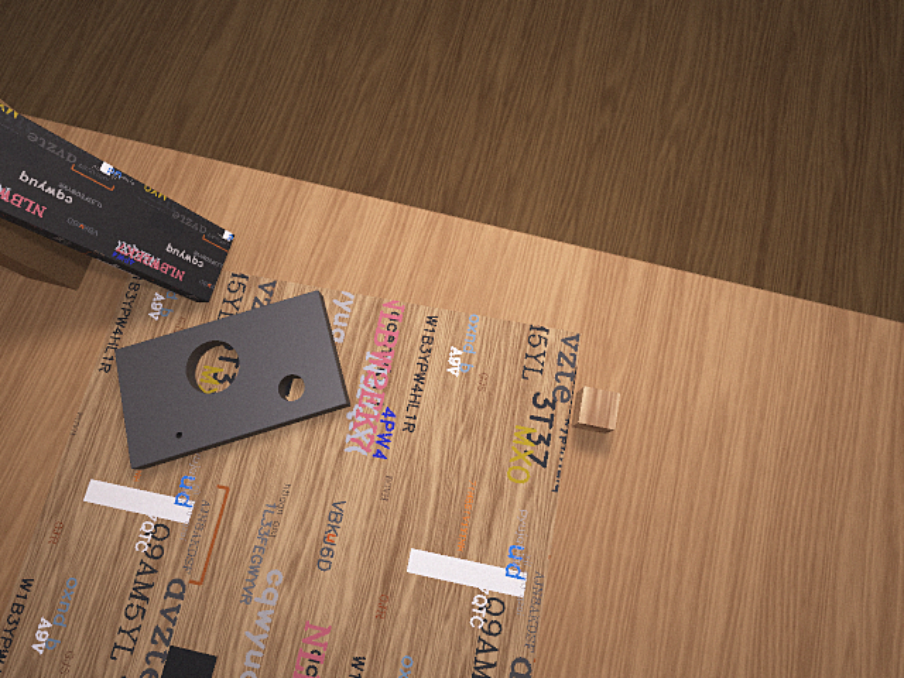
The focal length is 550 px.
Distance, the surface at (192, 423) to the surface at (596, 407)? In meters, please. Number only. 0.321
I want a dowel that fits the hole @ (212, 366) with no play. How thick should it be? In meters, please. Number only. 0.045
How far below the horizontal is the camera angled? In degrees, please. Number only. 75
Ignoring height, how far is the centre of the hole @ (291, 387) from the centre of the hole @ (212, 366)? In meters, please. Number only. 0.070
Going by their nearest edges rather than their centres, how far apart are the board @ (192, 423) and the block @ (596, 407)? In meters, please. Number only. 0.183
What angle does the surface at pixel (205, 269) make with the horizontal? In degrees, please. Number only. 56
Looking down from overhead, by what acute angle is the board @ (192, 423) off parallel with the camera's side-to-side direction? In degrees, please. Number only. 17
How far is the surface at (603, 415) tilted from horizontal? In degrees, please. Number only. 0
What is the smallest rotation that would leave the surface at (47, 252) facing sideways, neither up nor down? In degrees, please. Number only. 0
